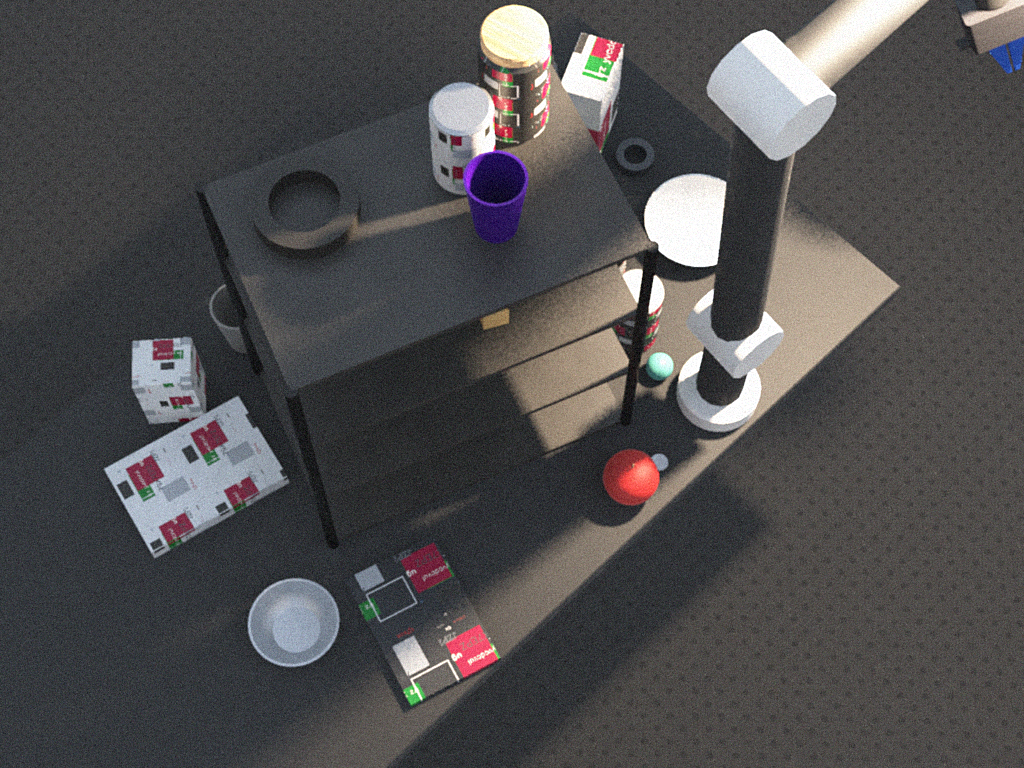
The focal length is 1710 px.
The range from the camera to the jar at (515, 71) is 1.73m.
The book at (422, 620) appears at a camera distance of 2.10m.
Point (122, 625) appears at a camera distance of 2.10m.
From the lens, point (569, 740) is about 2.85m away.
With the can at (459, 131) set to zero depth, point (392, 486) sits at 0.46m.
A string stretched from the book at (422, 620) to the can at (459, 131) would measure 0.67m.
The scene depth at point (573, 32) is 2.48m.
Taking depth into account, point (573, 32) and the jar at (515, 71) are 0.78m apart.
